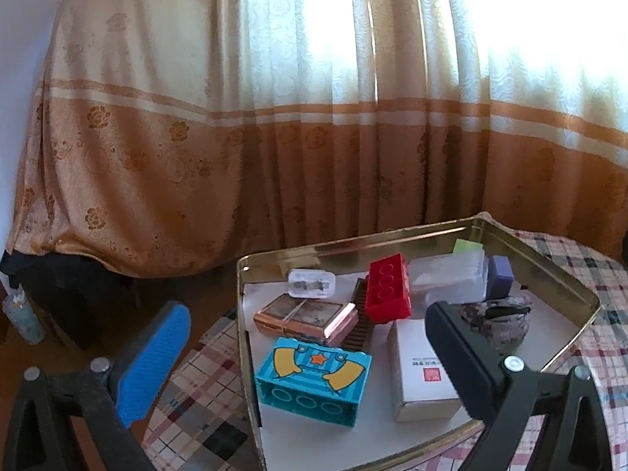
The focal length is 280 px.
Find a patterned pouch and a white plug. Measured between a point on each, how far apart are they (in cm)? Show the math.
Patterned pouch: at (500, 323), depth ≈ 16.6 cm
White plug: at (312, 282), depth ≈ 22.1 cm
Offset across the image ≈ 14.2 cm
Depth offset = 22.1 - 16.6 = 5.5 cm
Distance = √(offset across the image² + depth offset²) = √(14.2² + 5.5²) = 15.2 cm
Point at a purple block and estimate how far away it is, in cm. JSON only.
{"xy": [500, 277], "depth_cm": 20.3}
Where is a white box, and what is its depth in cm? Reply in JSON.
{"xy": [421, 369], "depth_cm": 14.8}
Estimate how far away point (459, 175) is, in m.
0.591
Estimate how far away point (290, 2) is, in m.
0.790
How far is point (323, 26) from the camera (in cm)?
72.7
